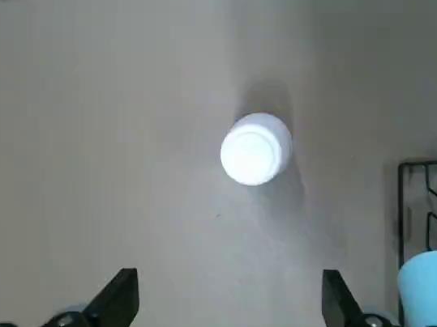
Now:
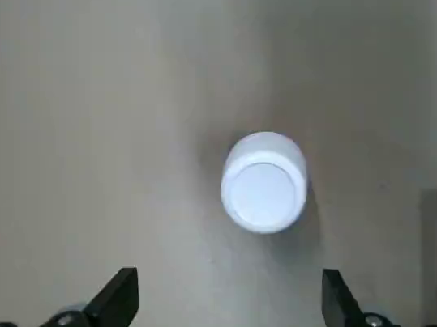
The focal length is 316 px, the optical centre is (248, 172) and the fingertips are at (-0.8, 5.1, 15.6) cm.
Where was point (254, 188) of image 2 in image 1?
[243, 152]
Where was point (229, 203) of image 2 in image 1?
[224, 164]
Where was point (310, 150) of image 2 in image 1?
[298, 129]
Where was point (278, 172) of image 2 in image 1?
[260, 139]
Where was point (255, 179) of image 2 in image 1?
[243, 144]
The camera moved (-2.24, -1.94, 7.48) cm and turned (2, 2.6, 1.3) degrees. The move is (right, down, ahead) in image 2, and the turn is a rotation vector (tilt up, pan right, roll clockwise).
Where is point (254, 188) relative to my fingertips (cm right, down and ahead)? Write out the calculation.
In image 1: (243, 152)
Lens distortion: small
Corrected for the turn = (243, 152) rotated by (-2, -2.6, -1.3) degrees = (228, 163)
Shift in x = 228 − 254 = -26 px
Pixels from centre = 228 − 248 = -20 px
Depth = (focal length × move right − pixels from centre × move ahead) / shift = (316 × (-2.24) − (-20) × 7.48) / (-26) = (-707.84 − (-149.6)) / (-26) = -558.24 / (-26) = 21.5 cm
Right of the camera = (x − centre x) × depth / focal length = (254 − 248) × 21.5 / 316 = 0.4 cm
Down from the camera = (y − centre y) × depth / focal length = (188 − 172) × 21.5 / 316 = 1.1 cm
From the fingertips = (right, down, depth) − fingertips = (0.4, 1.1, 21.5) − (-0.8, 5.1, 15.6) = (1.2, -4.0, 5.9) cm
Would closing now pinch that exact spot? no
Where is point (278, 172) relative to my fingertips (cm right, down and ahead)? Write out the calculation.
In image 1: (260, 139)
Lens distortion: small
Corrected for the turn = (260, 139) rotated by (-2, -2.6, -1.3) degrees = (245, 150)
Shift in x = 245 − 278 = -33 px
Pixels from centre = 245 − 248 = -3 px
Depth = (focal length × move right − pixels from centre × move ahead) / shift = (316 × (-2.24) − (-3) × 7.48) / (-33) = (-707.84 − (-22.44)) / (-33) = -685.4 / (-33) = 20.8 cm
Right of the camera = (x − centre x) × depth / focal length = (278 − 248) × 20.8 / 316 = 2.0 cm
Down from the camera = (y − centre y) × depth / focal length = (172 − 172) × 20.8 / 316 = 0.0 cm
From the fingertips = (right, down, depth) − fingertips = (2.0, 0.0, 20.8) − (-0.8, 5.1, 15.6) = (2.8, -5.1, 5.2) cm
Would closing now pinch that exact spot? no
